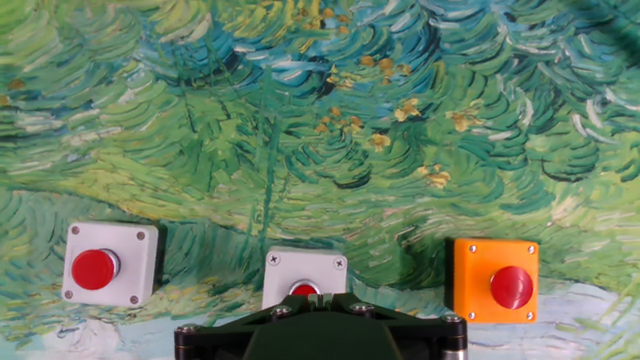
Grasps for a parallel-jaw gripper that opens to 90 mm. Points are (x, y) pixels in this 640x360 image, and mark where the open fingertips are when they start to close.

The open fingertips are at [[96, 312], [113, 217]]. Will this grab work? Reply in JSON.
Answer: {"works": true}

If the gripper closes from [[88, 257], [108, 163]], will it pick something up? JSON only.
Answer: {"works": false, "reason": "finger_hits_object"}

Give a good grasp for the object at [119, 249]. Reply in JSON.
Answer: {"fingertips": [[86, 312], [108, 215]]}

